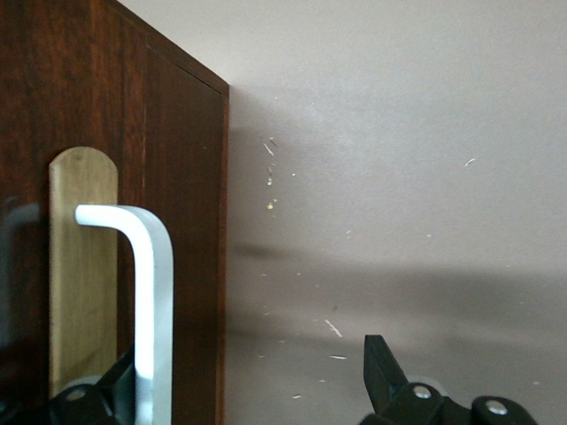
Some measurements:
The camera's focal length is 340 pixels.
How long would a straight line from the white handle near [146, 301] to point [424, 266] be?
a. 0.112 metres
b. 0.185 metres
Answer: b
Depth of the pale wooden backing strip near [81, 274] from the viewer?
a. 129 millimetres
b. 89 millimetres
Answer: a
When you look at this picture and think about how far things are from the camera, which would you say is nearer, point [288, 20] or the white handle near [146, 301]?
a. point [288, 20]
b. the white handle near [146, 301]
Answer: b
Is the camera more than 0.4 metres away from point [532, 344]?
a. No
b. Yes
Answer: a
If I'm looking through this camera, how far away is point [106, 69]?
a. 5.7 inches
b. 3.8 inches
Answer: a
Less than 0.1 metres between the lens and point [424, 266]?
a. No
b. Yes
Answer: a
